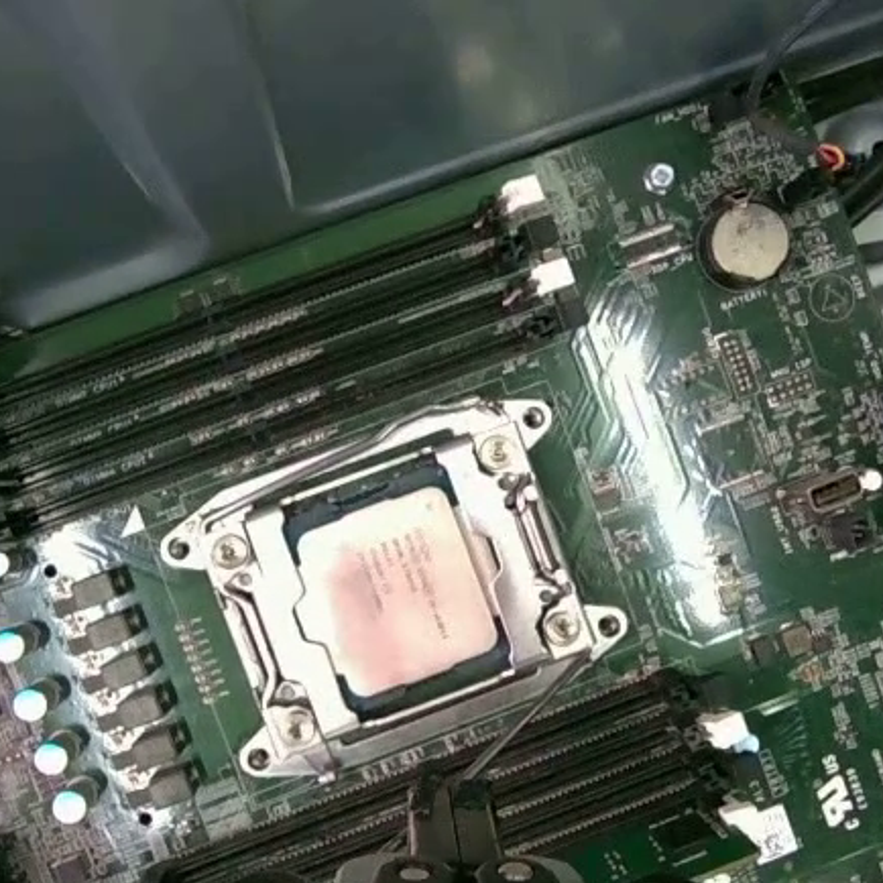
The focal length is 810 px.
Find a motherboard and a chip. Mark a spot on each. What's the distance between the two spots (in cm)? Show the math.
Motherboard: at (145, 595), depth ≈ 20.0 cm
Chip: at (397, 611), depth ≈ 19.5 cm
Difference in the image plane ≈ 6.3 cm
Depth difference = 20.0 - 19.5 = 0.5 cm
Straight-line distance = √(difference in the image plane² + depth difference²) = √(6.3² + 0.5²) = 6.3 cm
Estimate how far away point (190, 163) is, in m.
0.150
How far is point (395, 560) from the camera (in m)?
0.195
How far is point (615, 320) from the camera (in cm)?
20.5
